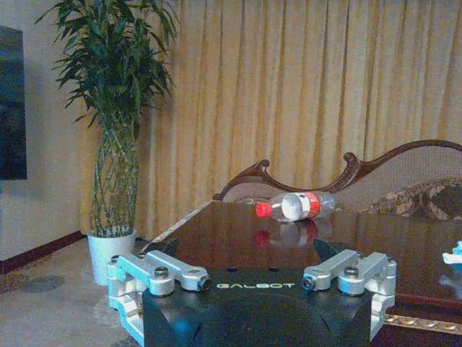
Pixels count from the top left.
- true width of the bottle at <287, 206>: 0.060 m
